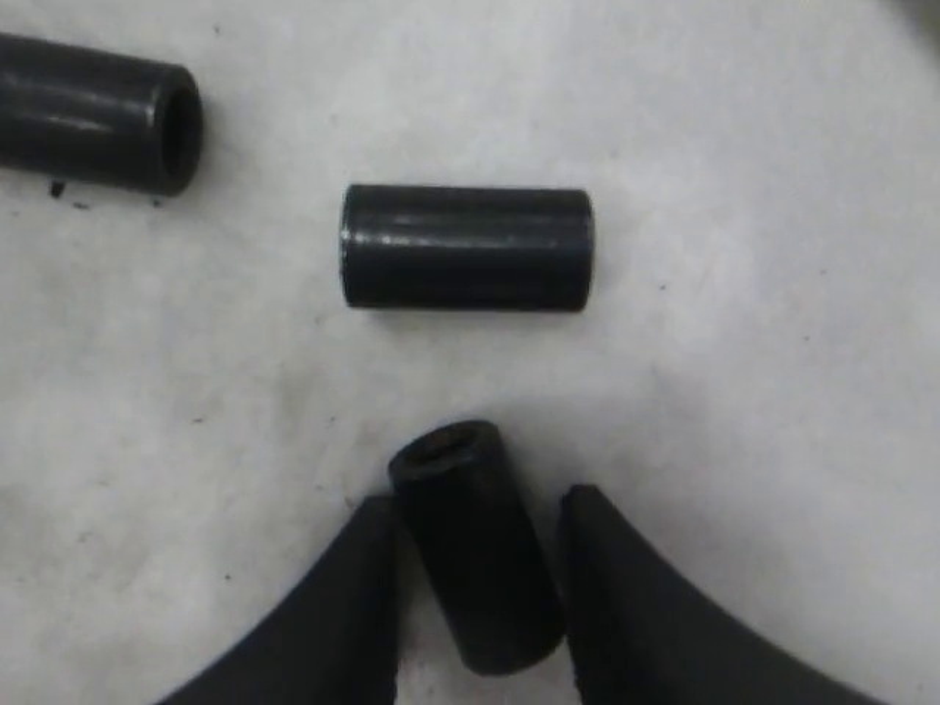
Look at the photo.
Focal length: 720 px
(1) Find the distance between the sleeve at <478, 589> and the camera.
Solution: 102 mm
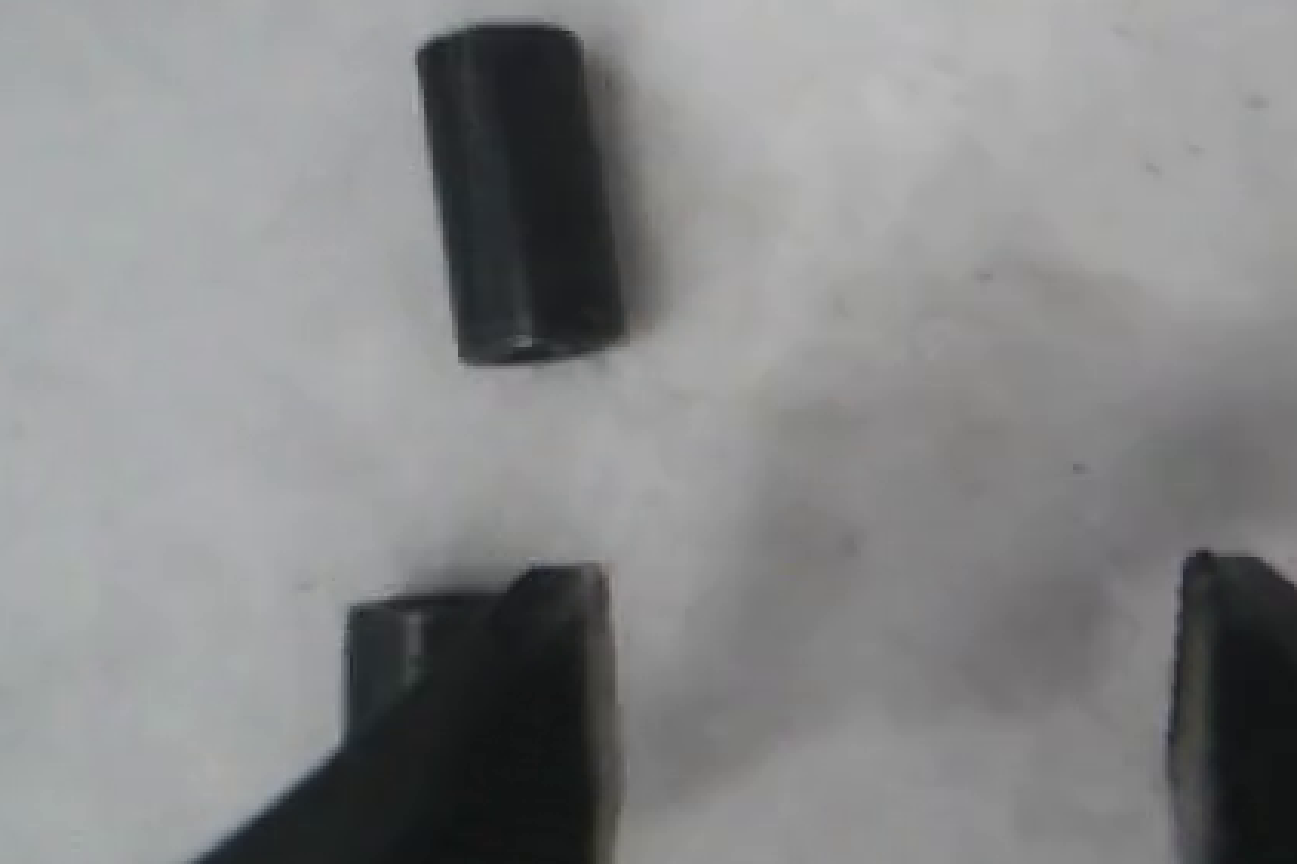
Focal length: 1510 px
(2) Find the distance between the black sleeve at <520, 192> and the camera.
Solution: 134 mm
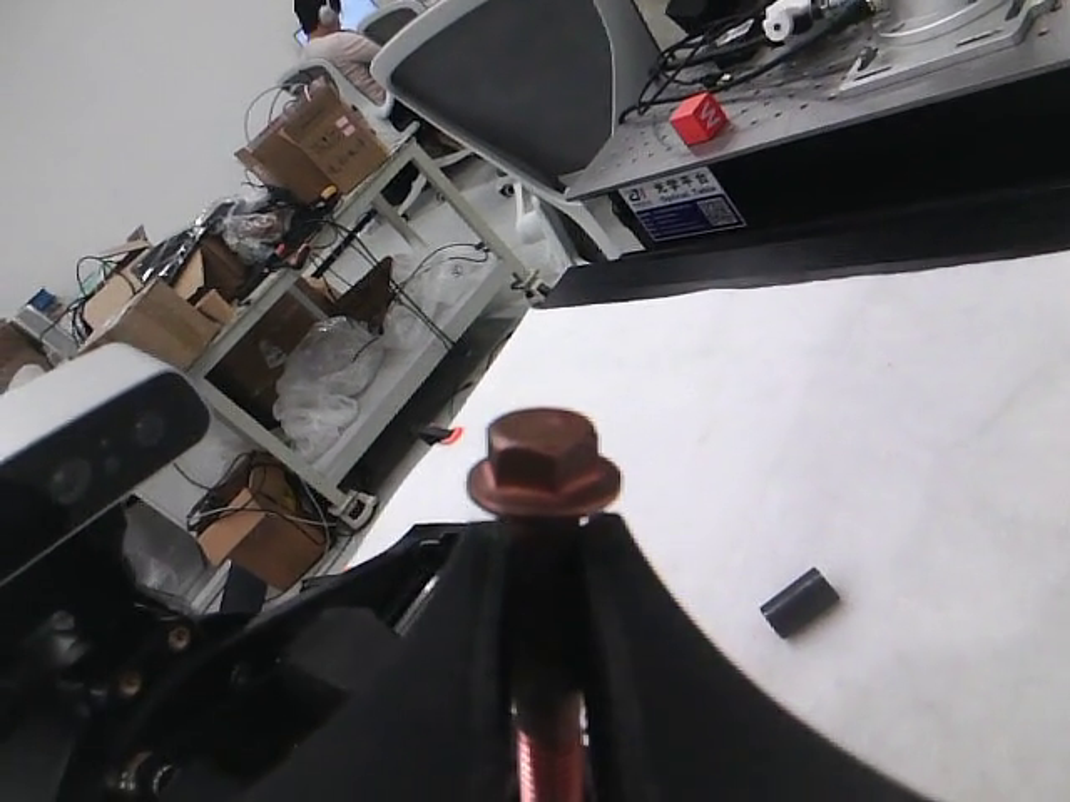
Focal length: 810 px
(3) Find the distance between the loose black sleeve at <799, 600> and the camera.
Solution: 393 mm
